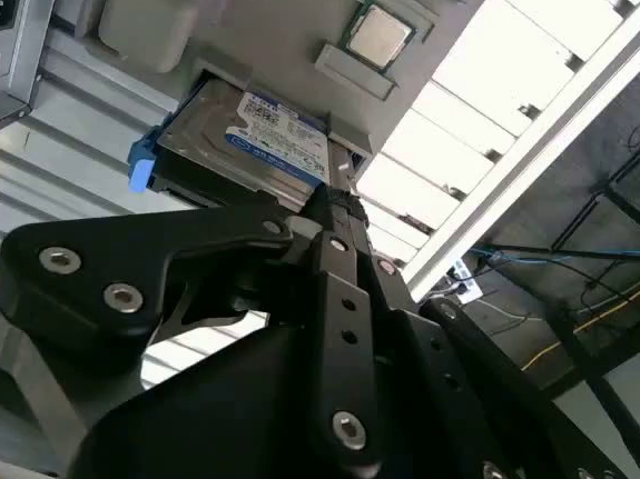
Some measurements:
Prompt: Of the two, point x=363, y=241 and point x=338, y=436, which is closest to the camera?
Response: Point x=338, y=436

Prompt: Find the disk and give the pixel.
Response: x=263, y=141

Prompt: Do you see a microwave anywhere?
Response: No

